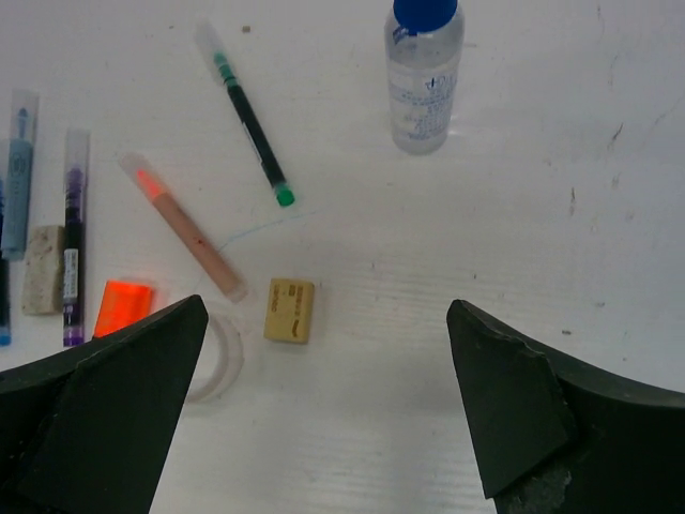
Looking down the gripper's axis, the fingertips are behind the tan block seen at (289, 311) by 1.4 in.
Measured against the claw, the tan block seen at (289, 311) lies left.
